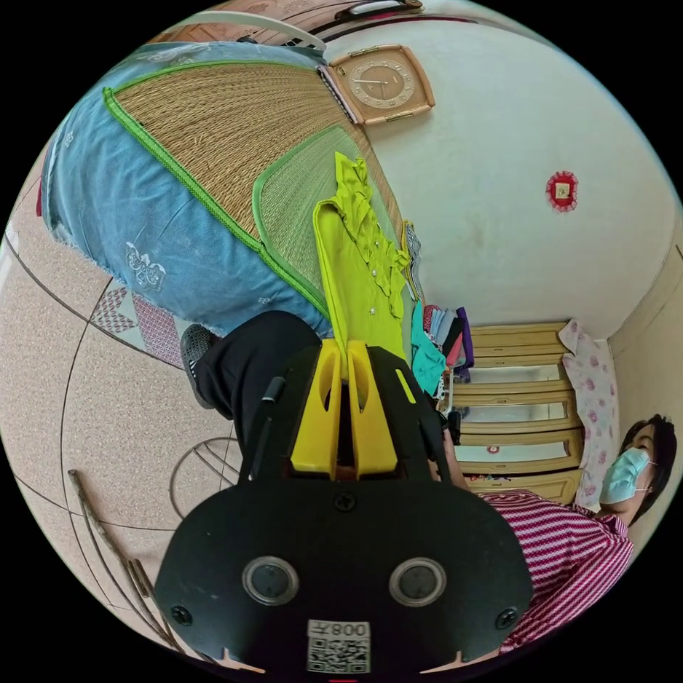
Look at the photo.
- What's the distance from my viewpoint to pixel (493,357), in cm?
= 184.4
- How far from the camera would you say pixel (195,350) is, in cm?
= 63.3
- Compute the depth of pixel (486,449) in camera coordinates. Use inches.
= 60.4
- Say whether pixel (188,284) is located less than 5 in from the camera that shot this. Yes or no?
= no
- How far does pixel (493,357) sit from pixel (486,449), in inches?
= 38.2
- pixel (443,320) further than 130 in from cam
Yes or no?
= no
